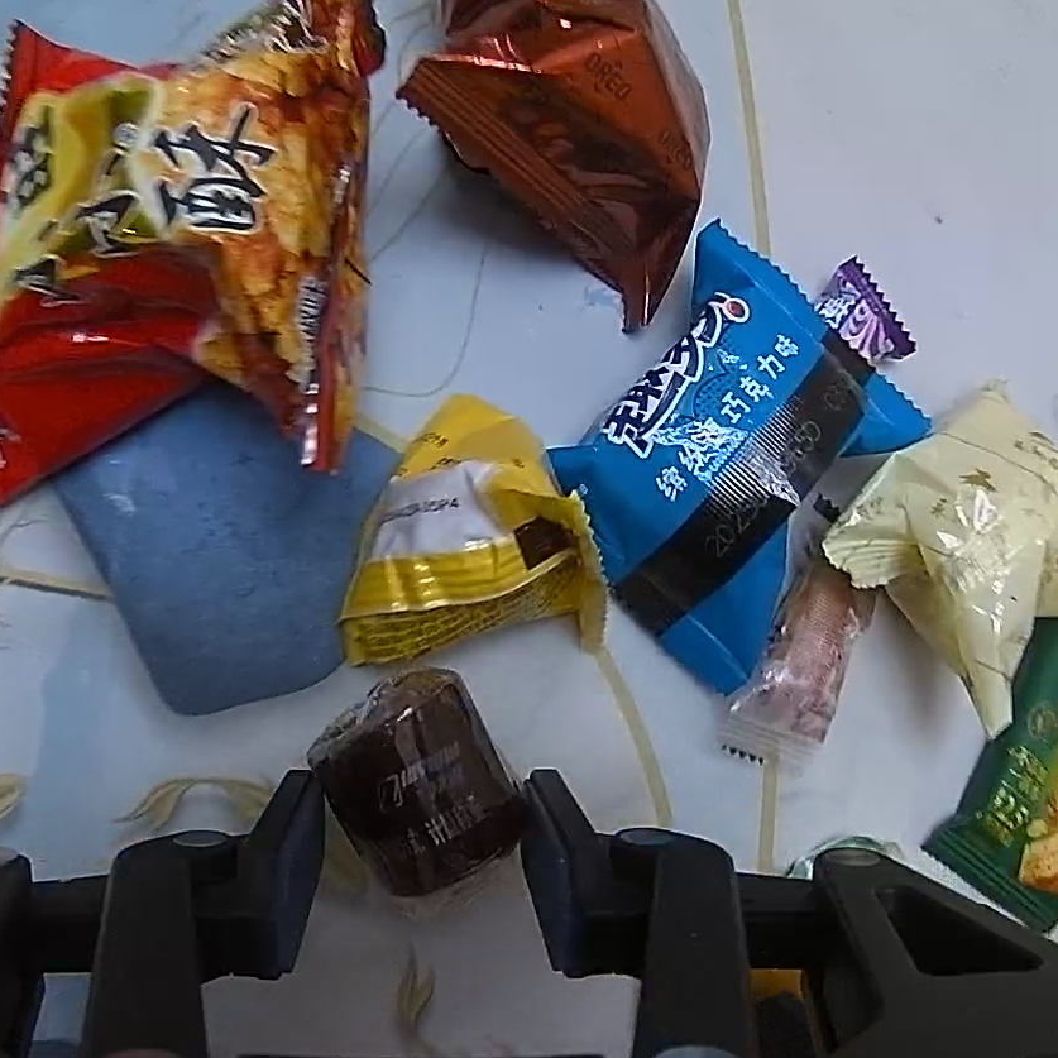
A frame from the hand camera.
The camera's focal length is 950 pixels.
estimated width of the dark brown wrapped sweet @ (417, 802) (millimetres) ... 26
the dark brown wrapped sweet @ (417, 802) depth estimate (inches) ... 5
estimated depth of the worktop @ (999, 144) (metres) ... 0.25
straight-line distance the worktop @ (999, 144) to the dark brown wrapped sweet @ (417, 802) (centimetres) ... 29
